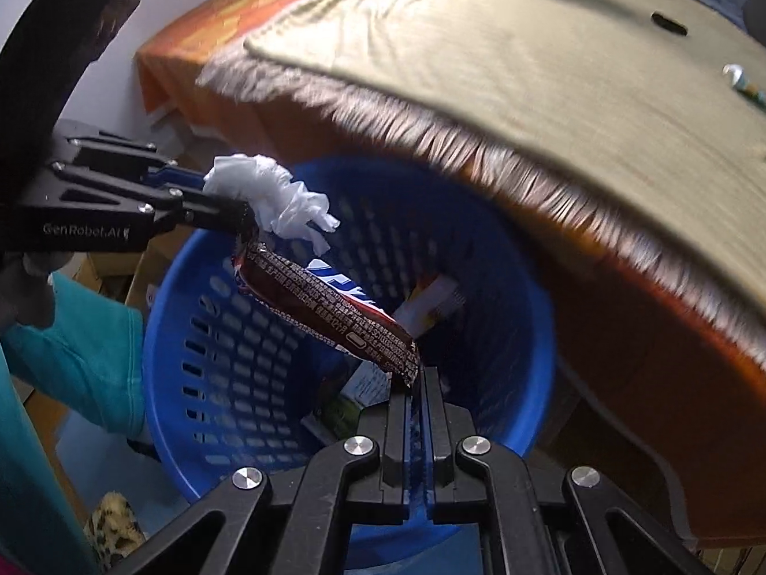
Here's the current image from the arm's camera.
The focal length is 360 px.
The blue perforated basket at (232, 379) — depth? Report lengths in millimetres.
About 271 millimetres.
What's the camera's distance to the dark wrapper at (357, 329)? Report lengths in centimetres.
About 11.0 centimetres.
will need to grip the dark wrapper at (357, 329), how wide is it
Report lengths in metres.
About 0.016 metres.
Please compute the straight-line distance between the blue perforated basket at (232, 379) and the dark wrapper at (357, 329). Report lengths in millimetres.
About 220 millimetres.
